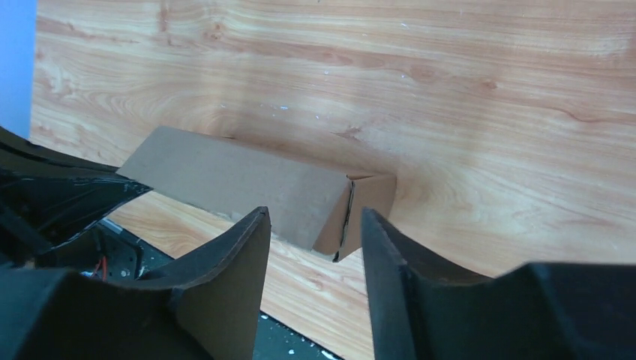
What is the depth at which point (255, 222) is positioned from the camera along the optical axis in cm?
12.1

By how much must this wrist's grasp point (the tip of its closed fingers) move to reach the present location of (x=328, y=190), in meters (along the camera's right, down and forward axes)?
(0.014, -0.011, 0.035)

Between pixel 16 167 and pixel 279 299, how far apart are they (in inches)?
9.34

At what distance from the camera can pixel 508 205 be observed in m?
0.228

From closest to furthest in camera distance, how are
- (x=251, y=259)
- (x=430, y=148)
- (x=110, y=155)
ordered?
(x=251, y=259), (x=430, y=148), (x=110, y=155)

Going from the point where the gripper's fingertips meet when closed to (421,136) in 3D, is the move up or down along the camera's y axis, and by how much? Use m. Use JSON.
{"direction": "up", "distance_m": 0.051}

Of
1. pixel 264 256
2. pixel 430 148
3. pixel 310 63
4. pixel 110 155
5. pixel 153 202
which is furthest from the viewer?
pixel 110 155

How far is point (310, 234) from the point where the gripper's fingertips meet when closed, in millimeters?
23

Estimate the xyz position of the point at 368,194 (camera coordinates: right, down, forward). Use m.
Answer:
(0.035, 0.011, 0.212)

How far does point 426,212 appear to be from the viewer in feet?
0.838

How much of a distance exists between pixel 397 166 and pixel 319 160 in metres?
0.069

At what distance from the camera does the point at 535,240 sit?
0.728 ft

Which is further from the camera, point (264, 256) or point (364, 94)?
point (364, 94)

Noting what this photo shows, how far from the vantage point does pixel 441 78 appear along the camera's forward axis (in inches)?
9.62

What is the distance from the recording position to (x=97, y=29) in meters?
0.450

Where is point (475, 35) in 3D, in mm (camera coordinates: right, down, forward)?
(116, -104, 232)

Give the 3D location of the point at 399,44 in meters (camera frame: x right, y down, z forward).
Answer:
(0.068, -0.107, 0.257)

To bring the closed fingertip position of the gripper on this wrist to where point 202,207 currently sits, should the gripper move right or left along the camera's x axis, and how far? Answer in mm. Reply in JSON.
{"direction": "left", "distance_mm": 63}

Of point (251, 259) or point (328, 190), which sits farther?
point (328, 190)

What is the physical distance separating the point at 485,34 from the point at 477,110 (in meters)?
0.054

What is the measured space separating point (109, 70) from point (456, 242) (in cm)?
48.2

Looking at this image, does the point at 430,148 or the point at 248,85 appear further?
the point at 248,85

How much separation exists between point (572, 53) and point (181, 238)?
409 millimetres

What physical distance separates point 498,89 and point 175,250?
383mm

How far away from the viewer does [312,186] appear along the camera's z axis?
0.617 feet

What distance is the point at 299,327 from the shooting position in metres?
0.319

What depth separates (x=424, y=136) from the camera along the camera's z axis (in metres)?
0.252
